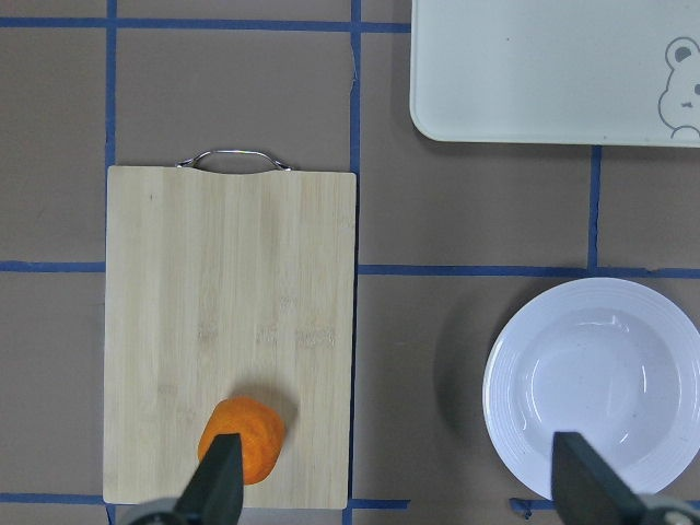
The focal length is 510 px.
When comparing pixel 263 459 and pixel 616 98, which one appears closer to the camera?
pixel 263 459

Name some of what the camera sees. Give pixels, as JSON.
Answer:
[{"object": "orange", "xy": [243, 440]}]

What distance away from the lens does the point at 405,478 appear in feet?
1.695

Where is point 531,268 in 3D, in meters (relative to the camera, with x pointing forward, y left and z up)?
(0.511, -0.178, -0.007)

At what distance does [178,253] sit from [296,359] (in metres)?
0.154

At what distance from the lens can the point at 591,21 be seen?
0.499 m

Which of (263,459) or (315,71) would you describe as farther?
(315,71)

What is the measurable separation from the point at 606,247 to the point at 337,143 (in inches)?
11.44

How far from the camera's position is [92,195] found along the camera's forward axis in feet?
1.644

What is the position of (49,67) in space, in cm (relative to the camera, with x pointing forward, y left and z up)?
(49.7, 30.1, 19.2)

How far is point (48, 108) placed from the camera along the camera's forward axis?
0.498 metres

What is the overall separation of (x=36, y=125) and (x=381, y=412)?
0.448 meters

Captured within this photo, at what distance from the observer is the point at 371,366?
0.512 m

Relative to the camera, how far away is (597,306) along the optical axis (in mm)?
484

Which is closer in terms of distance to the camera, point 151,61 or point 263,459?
point 263,459

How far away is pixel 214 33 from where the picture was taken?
49.8cm

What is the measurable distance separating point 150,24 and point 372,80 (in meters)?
0.225

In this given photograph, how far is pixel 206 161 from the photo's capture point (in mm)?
500
